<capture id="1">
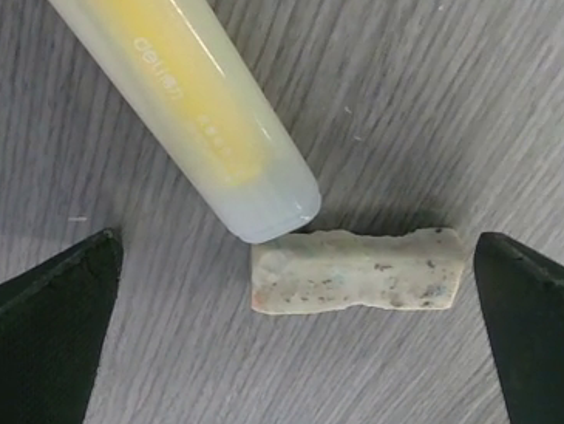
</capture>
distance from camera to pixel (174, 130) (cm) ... 11.9
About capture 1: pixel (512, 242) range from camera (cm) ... 13.2
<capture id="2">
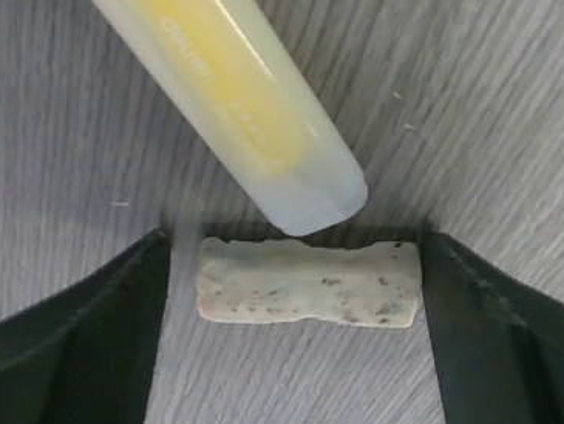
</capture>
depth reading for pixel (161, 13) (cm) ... 9.8
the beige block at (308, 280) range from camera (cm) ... 14.6
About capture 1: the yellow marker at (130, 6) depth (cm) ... 10.2
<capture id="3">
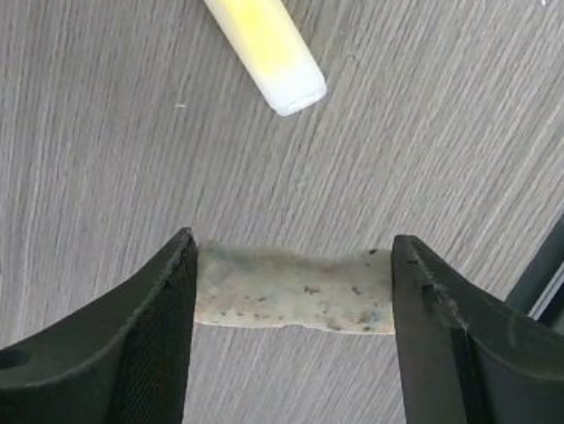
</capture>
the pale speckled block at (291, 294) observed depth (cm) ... 14.9
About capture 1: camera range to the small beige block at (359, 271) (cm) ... 15.1
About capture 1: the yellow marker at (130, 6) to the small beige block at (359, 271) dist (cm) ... 8.3
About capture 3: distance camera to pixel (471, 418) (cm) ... 7.6
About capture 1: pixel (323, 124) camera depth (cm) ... 13.6
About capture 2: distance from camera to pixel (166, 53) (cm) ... 10.4
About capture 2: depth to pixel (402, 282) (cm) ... 14.5
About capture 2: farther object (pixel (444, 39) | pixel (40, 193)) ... pixel (40, 193)
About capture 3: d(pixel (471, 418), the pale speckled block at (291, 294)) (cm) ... 7.5
